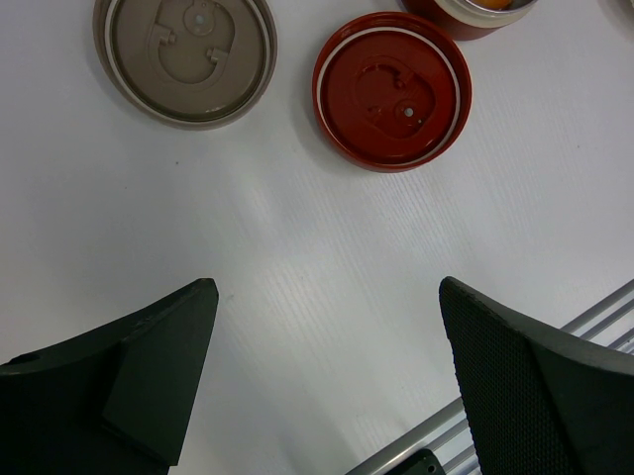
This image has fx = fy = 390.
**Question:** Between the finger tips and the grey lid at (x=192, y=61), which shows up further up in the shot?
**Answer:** the grey lid at (x=192, y=61)

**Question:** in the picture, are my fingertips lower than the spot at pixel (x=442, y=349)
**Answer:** nope

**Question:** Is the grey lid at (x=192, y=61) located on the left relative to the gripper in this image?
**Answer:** yep

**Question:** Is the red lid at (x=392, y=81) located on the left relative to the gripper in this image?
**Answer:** nope

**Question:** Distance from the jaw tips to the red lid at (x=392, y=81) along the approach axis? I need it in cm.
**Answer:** about 19.8 centimetres

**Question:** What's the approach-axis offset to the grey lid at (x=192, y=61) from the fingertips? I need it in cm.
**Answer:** about 18.2 centimetres

